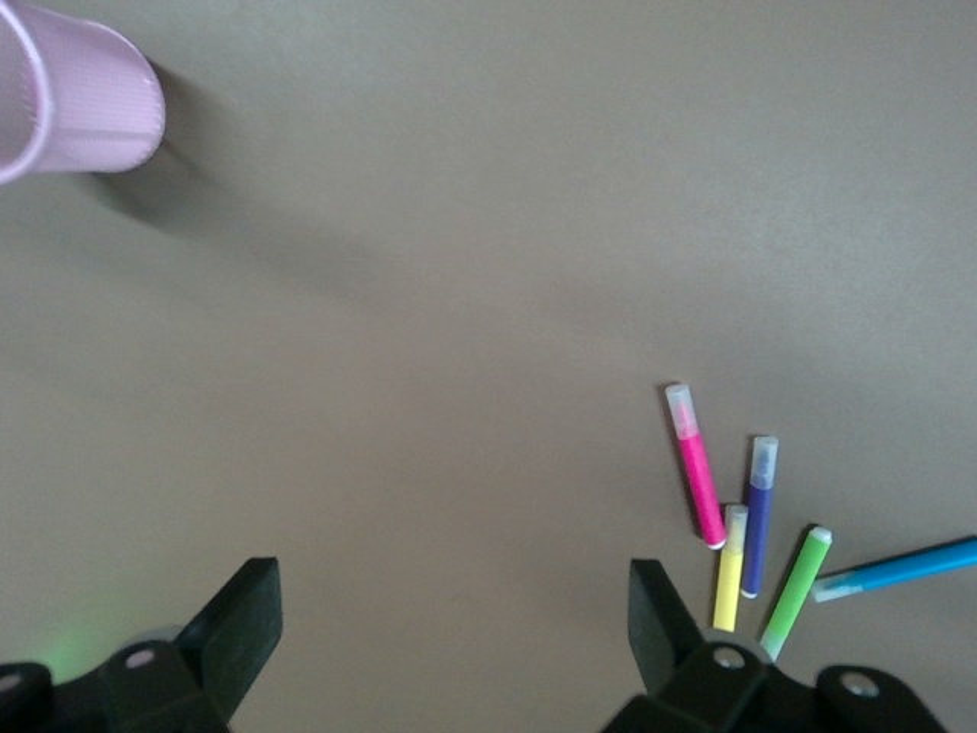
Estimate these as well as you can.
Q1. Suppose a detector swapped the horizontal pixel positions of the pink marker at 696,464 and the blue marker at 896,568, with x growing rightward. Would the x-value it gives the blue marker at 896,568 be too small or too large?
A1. Too small.

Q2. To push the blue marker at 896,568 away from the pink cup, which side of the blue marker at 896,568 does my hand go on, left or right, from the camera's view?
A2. Left.

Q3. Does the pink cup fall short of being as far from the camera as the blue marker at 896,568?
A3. Yes.

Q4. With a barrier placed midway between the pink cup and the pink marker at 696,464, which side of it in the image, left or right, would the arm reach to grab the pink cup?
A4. Left.

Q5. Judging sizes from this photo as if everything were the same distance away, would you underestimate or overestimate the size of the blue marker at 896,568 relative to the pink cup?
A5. Underestimate.

